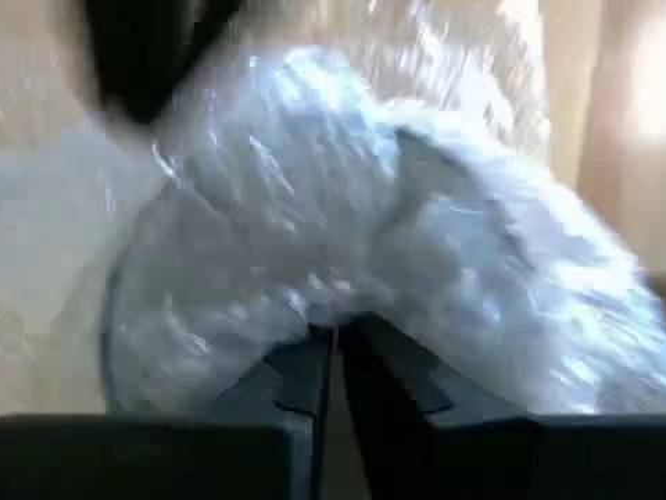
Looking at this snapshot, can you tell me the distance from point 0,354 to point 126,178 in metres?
0.076

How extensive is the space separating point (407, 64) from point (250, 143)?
0.135 metres

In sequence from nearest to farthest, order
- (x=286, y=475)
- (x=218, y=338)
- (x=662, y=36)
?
(x=286, y=475), (x=218, y=338), (x=662, y=36)

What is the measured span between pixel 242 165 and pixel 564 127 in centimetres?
18.9

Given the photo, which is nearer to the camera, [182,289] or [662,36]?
[182,289]

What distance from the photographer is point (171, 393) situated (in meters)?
0.077

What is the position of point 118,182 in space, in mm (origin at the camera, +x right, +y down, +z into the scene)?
(-80, -25, 162)

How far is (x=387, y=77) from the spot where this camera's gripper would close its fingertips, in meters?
0.126

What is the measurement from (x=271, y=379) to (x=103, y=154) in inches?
5.24

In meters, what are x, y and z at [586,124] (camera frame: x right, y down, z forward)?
(0.121, -0.060, 0.222)

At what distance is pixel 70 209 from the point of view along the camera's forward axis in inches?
6.19

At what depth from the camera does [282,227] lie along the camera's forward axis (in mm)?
84

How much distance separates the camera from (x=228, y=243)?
0.273 ft

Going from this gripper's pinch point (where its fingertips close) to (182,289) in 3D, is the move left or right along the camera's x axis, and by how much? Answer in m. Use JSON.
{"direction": "left", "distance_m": 0.032}

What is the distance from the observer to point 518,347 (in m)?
0.081

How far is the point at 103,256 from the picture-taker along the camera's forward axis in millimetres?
160

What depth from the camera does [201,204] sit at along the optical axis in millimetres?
84

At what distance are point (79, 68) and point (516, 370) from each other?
17.3cm

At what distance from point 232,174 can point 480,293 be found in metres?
0.051

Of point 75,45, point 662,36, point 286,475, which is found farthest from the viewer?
point 662,36

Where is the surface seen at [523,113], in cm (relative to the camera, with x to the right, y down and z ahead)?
(8.8, -6.3, 21.3)

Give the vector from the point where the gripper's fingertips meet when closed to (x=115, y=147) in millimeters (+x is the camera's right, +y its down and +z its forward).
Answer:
(-85, -57, 53)

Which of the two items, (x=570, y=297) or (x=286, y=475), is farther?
(x=570, y=297)

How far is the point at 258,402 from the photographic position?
60 millimetres

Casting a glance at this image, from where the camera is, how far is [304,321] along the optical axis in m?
0.082

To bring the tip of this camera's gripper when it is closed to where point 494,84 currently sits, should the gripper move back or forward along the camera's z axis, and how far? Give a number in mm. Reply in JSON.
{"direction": "forward", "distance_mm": 99}
